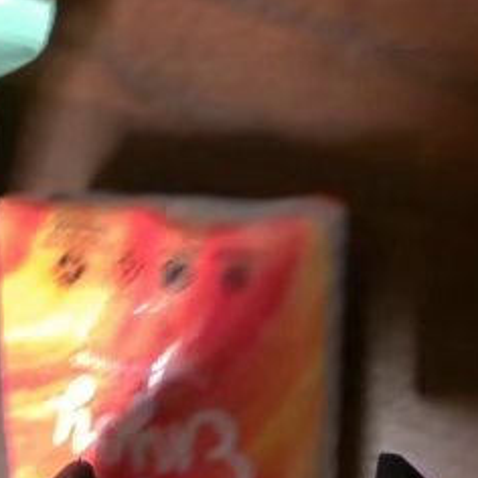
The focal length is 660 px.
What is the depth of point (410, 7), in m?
0.10
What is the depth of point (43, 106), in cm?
12.5
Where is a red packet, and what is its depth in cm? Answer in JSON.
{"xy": [171, 296], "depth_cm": 9.1}
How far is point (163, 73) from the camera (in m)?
0.12
